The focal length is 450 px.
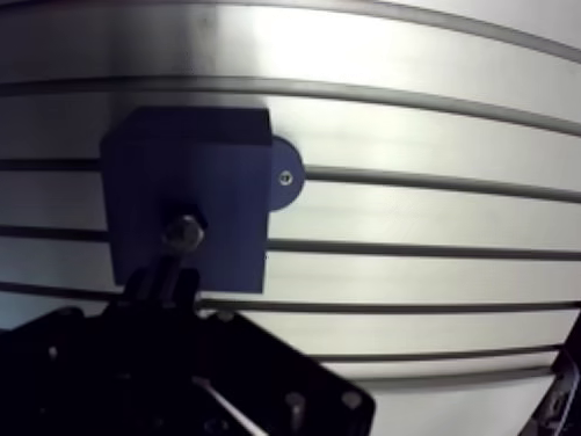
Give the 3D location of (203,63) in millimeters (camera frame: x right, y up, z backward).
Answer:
(-46, 85, -229)

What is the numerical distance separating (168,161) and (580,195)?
297 mm

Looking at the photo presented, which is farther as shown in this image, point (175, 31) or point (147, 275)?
point (175, 31)

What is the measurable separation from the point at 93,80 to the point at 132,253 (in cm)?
11.2

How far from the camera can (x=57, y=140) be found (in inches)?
9.45

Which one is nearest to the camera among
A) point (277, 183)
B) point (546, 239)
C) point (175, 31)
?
point (175, 31)

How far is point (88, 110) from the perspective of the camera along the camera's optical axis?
0.770 feet

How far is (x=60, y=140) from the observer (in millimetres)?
240

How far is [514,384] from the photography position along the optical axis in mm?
355

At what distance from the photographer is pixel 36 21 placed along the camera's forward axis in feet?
0.678

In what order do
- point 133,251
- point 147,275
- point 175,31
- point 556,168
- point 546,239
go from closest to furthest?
point 147,275 → point 133,251 → point 175,31 → point 556,168 → point 546,239

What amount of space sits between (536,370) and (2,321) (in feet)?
1.581

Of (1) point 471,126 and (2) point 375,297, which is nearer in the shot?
(1) point 471,126

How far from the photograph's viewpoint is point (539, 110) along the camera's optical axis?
25.2 cm

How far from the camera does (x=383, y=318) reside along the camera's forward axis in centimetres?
31.8

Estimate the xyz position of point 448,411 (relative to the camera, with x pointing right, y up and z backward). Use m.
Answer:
(0.148, -0.174, -0.362)

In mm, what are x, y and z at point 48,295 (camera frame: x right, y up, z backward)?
(-181, -58, -295)

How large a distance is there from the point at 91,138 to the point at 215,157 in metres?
0.107

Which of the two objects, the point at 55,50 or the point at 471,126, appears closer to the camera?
the point at 55,50

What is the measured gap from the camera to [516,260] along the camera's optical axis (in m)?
0.305

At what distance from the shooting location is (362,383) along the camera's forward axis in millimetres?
347

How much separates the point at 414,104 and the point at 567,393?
346 millimetres

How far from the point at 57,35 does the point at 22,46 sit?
25 mm
